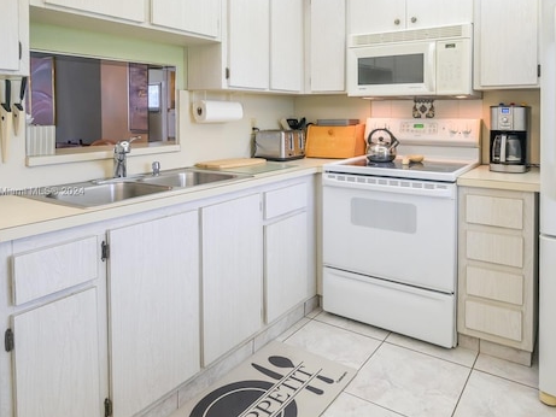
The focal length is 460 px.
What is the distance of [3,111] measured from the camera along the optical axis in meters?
1.91

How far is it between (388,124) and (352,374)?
5.45 ft

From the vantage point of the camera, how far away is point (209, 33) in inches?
95.7

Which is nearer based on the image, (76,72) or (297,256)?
(76,72)

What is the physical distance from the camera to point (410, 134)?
2993 millimetres

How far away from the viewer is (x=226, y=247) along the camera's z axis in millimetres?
2222

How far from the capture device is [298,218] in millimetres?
2743

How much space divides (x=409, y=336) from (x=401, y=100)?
5.08 ft

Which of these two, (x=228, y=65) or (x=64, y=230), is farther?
(x=228, y=65)

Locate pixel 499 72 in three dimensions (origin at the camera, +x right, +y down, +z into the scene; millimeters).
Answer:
(1226, -749, 2430)

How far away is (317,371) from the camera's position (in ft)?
7.54

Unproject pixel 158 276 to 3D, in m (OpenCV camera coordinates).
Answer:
(-0.47, 0.27, 1.89)

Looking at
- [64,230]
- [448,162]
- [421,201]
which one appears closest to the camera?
[64,230]

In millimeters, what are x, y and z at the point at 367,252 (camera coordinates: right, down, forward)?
(520, 255, 2648)

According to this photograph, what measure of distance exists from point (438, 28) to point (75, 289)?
2.28 m

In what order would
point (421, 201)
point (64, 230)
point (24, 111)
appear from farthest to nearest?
point (421, 201), point (24, 111), point (64, 230)

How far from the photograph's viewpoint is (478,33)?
2.49m

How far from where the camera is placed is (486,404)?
1986 mm

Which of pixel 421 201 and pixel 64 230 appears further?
pixel 421 201

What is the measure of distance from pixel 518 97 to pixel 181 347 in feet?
7.60

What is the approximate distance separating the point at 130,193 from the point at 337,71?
1579 mm

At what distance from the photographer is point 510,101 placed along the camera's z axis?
8.75 ft

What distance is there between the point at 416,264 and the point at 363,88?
46.0 inches
